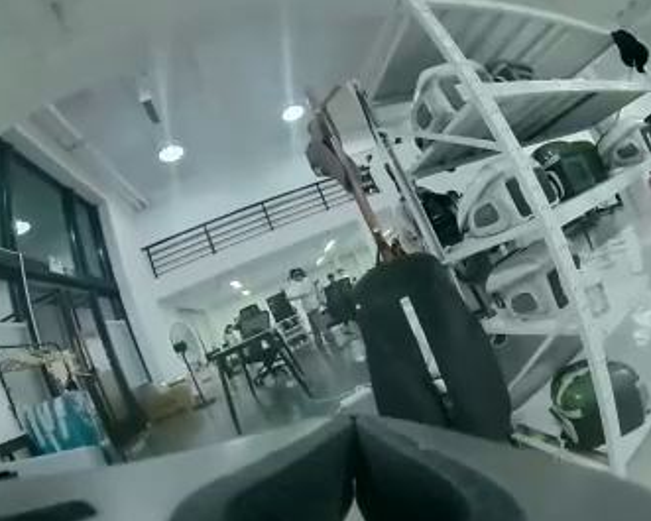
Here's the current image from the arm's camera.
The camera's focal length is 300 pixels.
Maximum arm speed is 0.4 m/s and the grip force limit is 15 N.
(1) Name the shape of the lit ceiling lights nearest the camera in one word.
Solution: Round
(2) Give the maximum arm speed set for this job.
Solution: 0.4 m/s
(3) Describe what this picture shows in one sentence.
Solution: A tilted wide-angle view from a gripper shows a bright, high-ceilinged workspace with a white metal shelf of helmet-like objects, a dark upright object in front, and desks, chairs and people in the background.
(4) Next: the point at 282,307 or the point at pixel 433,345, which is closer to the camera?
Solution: point at pixel 433,345
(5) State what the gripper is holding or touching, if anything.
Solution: The gripper doesn't appear to be holding or touching anything.
